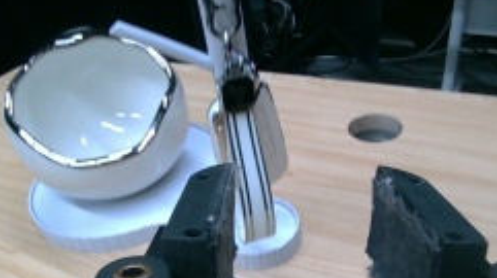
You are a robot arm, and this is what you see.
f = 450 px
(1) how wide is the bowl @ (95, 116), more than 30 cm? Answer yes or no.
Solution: no
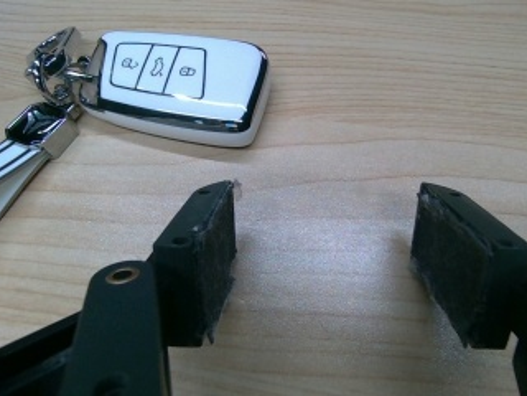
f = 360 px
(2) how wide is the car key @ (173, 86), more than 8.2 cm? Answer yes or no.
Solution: no
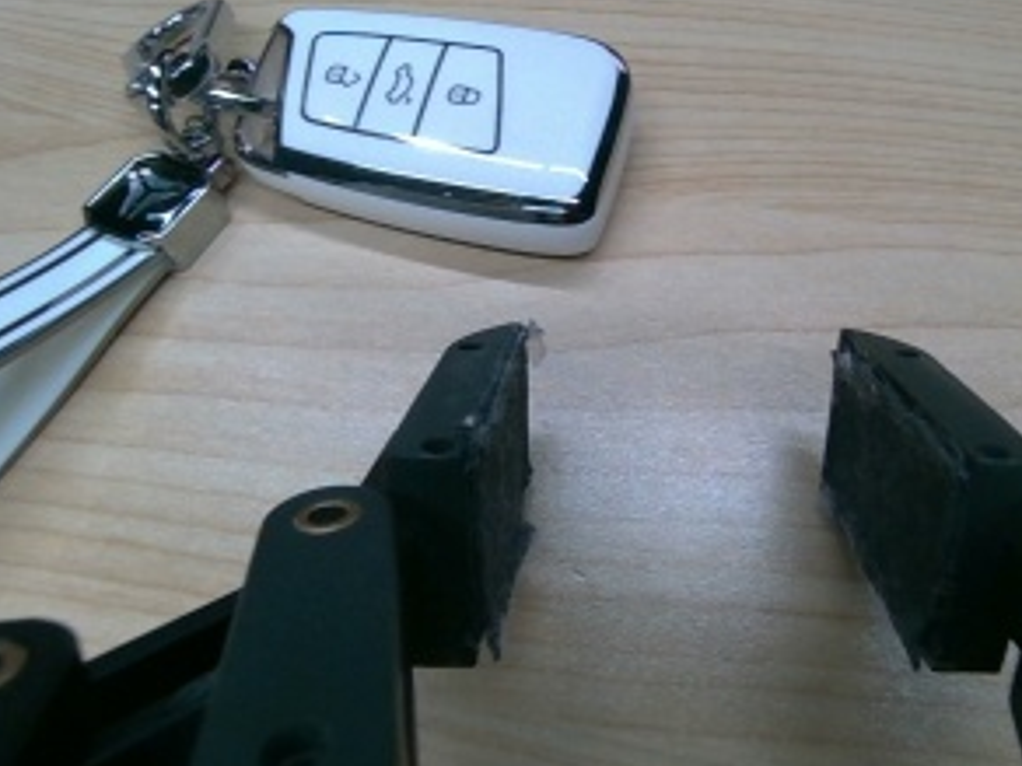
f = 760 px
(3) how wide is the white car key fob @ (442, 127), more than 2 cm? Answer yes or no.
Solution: yes
